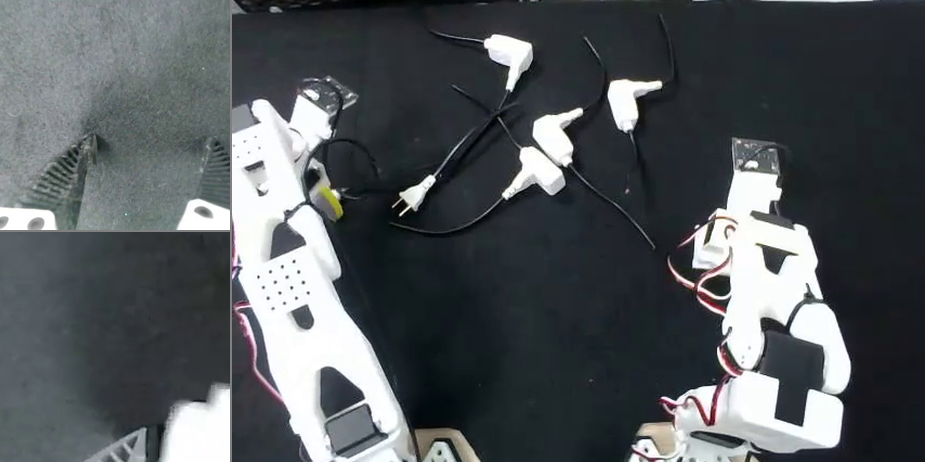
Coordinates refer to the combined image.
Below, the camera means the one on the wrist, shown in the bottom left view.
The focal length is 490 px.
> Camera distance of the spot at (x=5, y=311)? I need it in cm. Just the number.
10.6
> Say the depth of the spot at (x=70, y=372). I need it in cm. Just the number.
10.8
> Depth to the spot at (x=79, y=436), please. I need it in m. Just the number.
0.113
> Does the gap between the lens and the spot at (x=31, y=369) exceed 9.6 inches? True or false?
False.
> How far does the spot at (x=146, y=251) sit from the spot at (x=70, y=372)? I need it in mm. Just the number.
31
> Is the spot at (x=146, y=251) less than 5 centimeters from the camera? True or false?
False.
